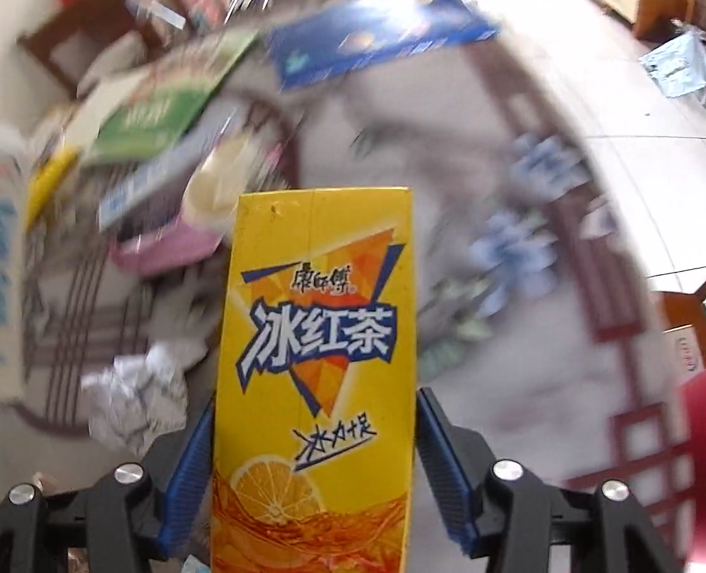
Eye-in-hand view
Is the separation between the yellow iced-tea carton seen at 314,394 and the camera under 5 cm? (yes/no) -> No.
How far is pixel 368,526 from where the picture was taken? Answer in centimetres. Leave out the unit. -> 8.6
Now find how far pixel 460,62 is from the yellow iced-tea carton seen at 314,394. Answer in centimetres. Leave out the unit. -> 37.4
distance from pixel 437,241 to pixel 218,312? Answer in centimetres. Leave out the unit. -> 15.8
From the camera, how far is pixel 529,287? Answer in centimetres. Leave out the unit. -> 22.2
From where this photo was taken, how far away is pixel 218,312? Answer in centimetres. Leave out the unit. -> 26.2
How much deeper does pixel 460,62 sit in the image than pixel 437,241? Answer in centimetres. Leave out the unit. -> 9.0
